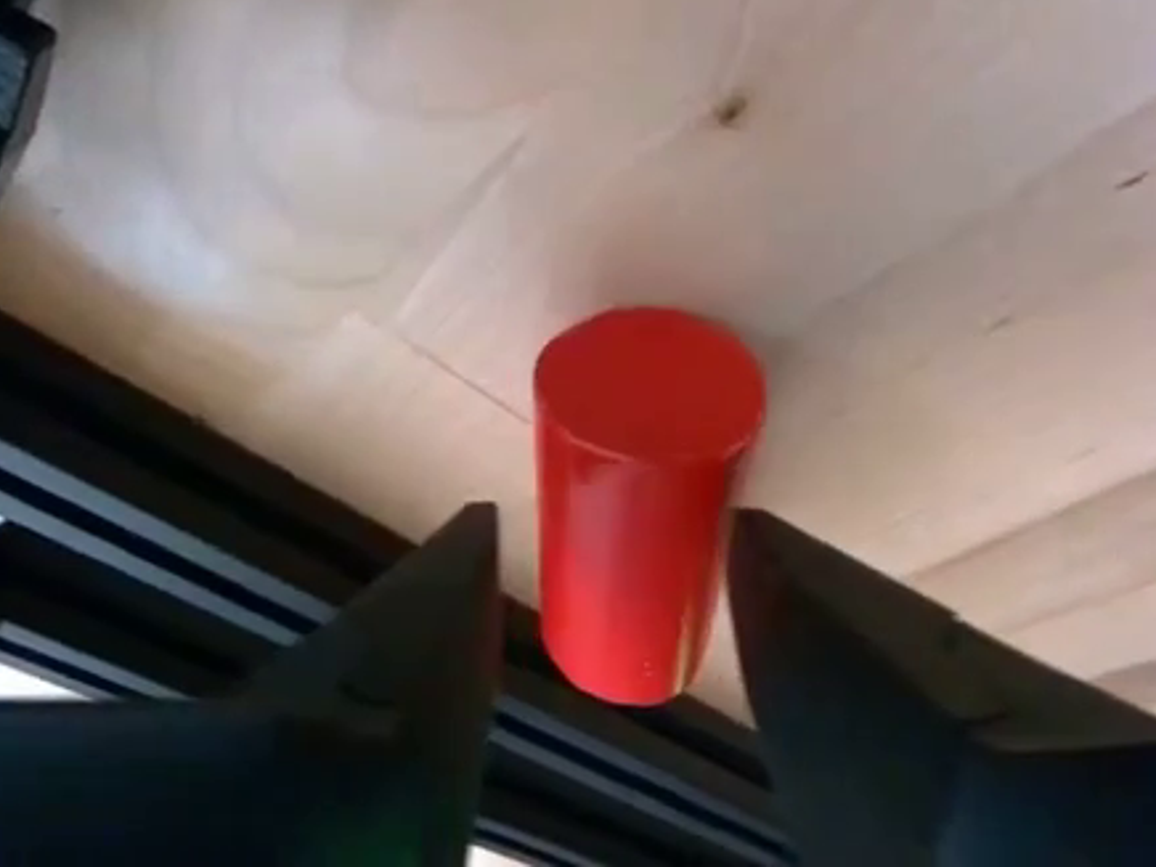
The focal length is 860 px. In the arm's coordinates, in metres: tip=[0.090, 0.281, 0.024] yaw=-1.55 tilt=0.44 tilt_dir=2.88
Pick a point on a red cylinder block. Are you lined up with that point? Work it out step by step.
Red cylinder block: at (645, 497)
Going straight down, the gripper lands at: (593, 545)
Offset right in the picture: about 0.006 m
Offset up in the picture: about 0.011 m
Picture right, in the arm's axes = (cos(yaw), sin(yaw)) = (cos(-1.55), sin(-1.55)) = (0.021, -1.000)
Picture up, in the arm's axes = (-sin(yaw), cos(yaw)) = (1.000, 0.021)
Move = offset right * picture right + offset up * picture up = 0.006 * (0.021, -1.000) + 0.011 * (1.000, 0.021) = (0.011, -0.006) m
Target = tip + move = (0.090, 0.281) + (0.011, -0.006) = (0.101, 0.275) m
Distance to move = sqrt(0.011^2 + (-0.006)^2) = 0.013 m
Lined up (within 0.02 m)? 0.013 < 0.02, so yes
